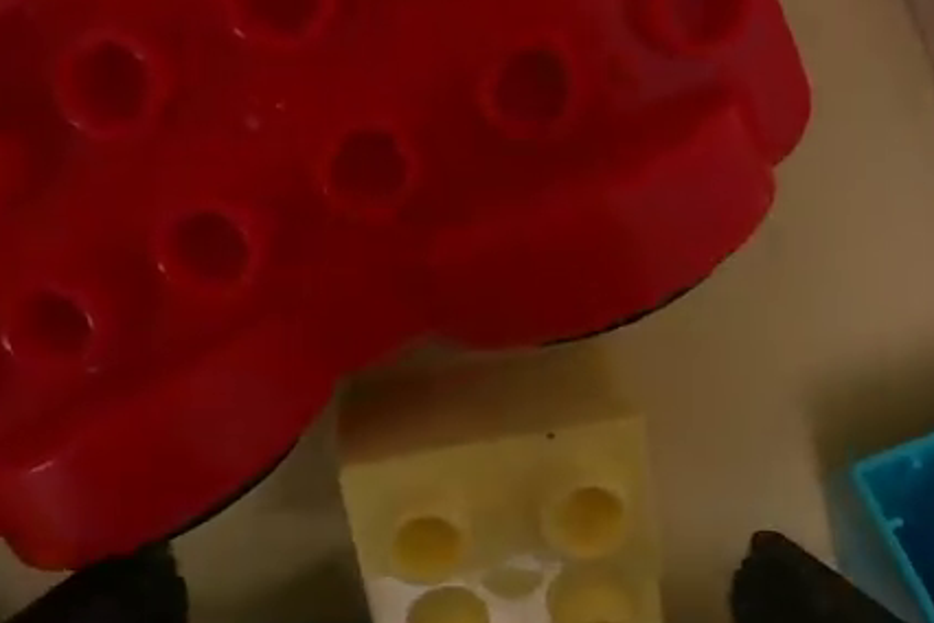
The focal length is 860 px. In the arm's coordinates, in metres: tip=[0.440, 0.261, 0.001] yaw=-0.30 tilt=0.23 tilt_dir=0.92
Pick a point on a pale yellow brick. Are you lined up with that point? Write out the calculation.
Pale yellow brick: pixel (511, 560)
Going straight down, the gripper lands at: (455, 580)
Offset right in the image ≈ 0.005 m
Offset up in the image ≈ 0.004 m
Image right, in the arm's axes = (cos(yaw), sin(yaw)) = (cos(-0.30), sin(-0.30)) = (0.955, -0.296)
Image up, in the arm's axes = (-sin(yaw), cos(yaw)) = (0.296, 0.955)
Move = offset right * image right + offset up * image up = 0.005 * (0.955, -0.296) + 0.004 * (0.296, 0.955) = (0.006, 0.002) m
Goal = tip + move = (0.440, 0.261) + (0.006, 0.002) = (0.446, 0.263) m
Length of the move = sqrt(0.006^2 + 0.002^2) = 0.006 m
Lined up (within 0.02 m)? 0.006 < 0.02, so yes
